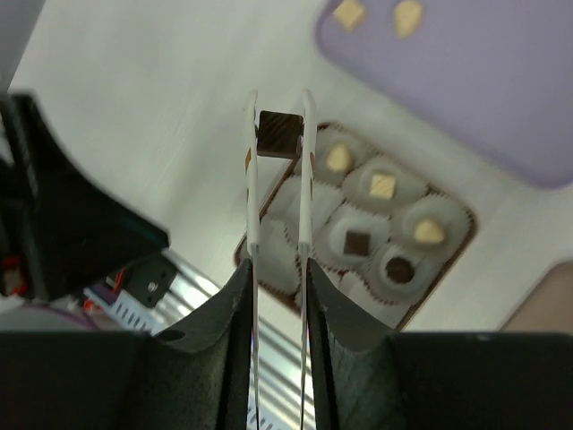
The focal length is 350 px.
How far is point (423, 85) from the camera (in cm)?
36.6
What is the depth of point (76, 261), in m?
0.19
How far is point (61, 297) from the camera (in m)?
0.18
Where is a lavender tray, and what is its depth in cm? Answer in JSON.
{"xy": [484, 71], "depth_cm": 35.2}
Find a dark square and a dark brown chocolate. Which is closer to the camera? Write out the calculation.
Dark square: pixel (279, 129), depth ≈ 17.5 cm
Dark brown chocolate: pixel (400, 272), depth ≈ 37.2 cm
Compare the depths: 17.5 < 37.2
Closer: dark square
